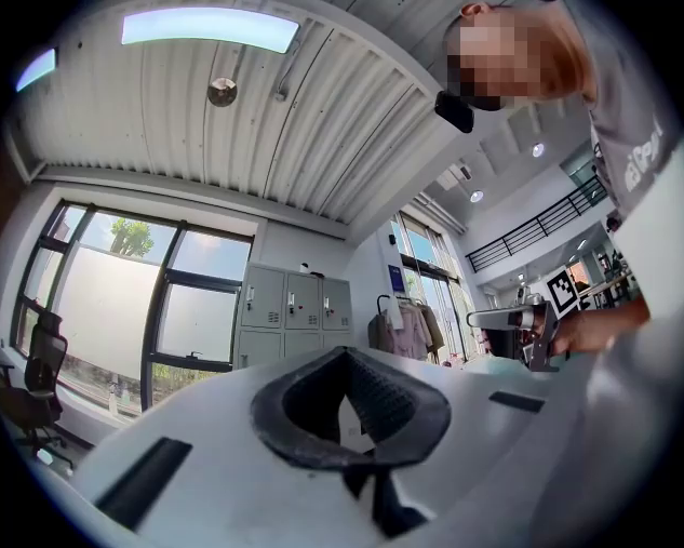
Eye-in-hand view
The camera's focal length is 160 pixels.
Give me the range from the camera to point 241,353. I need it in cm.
Its depth is about 85.1 centimeters.
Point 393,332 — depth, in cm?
Roughly 193.7 centimeters from the viewpoint.
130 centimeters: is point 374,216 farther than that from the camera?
Yes.
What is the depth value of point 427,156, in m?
It's 1.286 meters away.
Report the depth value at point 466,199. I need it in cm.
I'd say 517.7 centimeters.
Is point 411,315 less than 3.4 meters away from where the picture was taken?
Yes.
